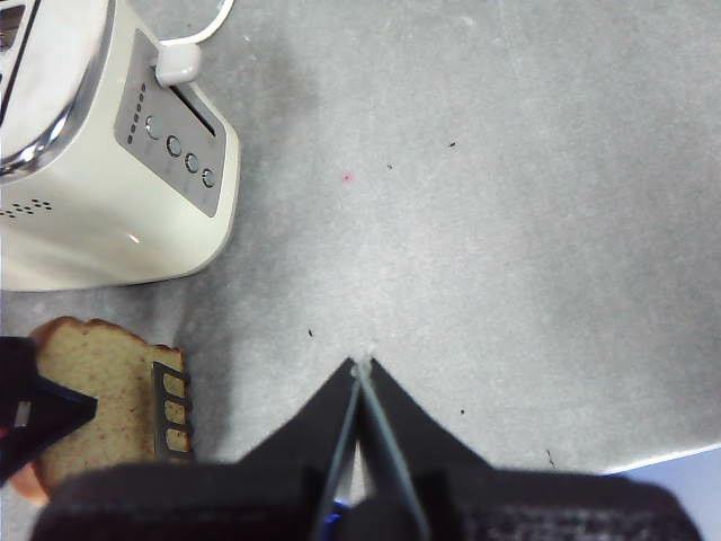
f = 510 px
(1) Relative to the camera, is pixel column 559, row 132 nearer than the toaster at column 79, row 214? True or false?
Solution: False.
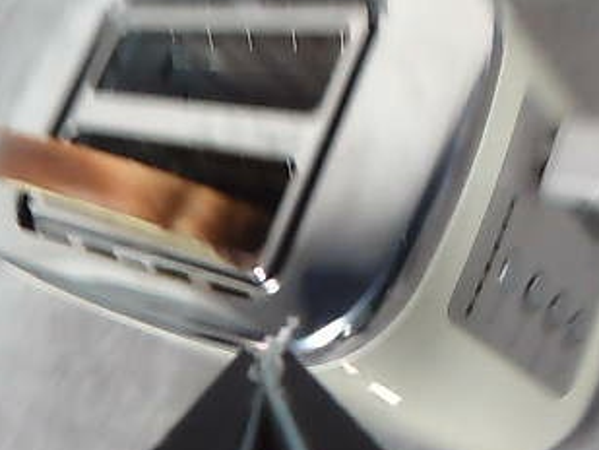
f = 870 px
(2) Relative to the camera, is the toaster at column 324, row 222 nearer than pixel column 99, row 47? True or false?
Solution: True.
